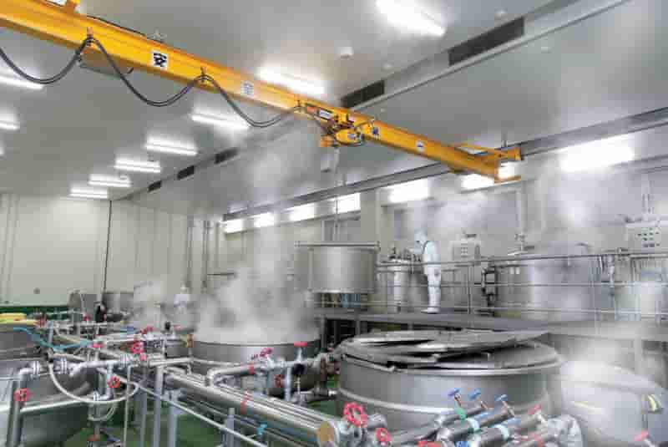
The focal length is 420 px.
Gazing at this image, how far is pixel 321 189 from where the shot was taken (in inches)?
388

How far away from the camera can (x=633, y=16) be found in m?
3.61

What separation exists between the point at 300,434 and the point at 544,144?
627 centimetres

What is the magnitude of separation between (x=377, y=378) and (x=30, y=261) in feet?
37.2

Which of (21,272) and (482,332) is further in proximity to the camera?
(21,272)

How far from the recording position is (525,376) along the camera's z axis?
6.20 ft

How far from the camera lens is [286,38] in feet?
13.5

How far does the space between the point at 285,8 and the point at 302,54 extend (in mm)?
705

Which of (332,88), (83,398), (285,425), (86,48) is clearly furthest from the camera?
(332,88)

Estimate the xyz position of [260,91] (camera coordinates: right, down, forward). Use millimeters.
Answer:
(-724, -1308, 4199)

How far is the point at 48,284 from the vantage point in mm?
10516

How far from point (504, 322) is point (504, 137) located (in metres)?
3.30

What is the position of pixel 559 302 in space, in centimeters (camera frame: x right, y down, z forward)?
(277, 97, 520)

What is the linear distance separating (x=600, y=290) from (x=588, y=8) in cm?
360

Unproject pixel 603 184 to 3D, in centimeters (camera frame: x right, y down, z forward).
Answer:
(411, -60, 646)

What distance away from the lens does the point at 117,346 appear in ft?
13.6

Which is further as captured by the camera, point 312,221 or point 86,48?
point 312,221

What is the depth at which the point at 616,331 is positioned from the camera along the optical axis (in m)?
3.58

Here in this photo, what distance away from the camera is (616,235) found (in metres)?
6.27

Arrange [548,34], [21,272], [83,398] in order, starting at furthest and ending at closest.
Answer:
[21,272], [548,34], [83,398]

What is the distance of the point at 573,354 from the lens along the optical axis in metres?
3.70

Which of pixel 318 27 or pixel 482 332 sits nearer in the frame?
pixel 482 332

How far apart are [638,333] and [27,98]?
7036mm
